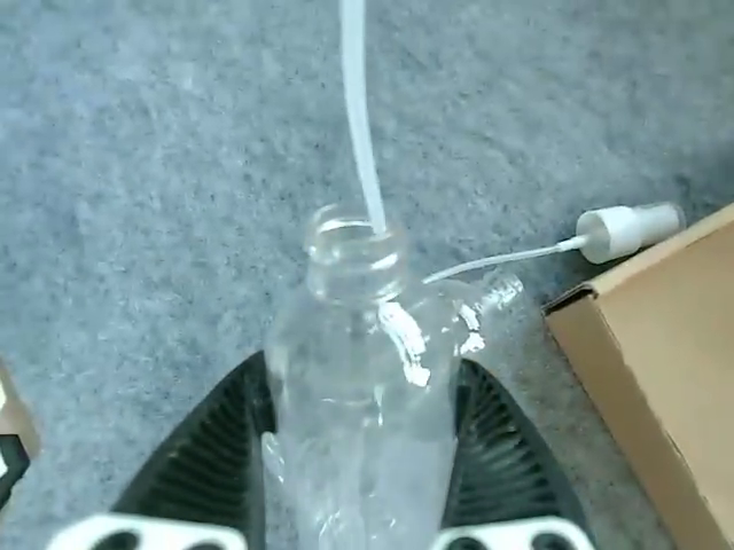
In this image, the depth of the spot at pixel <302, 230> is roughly 8.6 in.
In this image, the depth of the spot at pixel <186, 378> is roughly 7.7 in.
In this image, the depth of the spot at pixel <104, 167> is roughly 8.5 in.
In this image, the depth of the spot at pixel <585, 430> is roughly 8.2 in.
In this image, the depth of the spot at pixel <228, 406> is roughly 4.1 in.
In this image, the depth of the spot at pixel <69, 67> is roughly 8.9 in.
